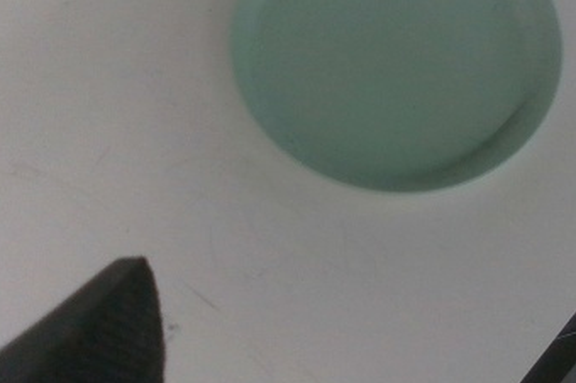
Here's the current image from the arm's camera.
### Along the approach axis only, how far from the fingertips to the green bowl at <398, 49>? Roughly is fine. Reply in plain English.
Projected onto the approach axis, the distance from the fingertips to the green bowl at <398, 49> comes to 32 cm.

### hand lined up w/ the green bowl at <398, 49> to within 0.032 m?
No

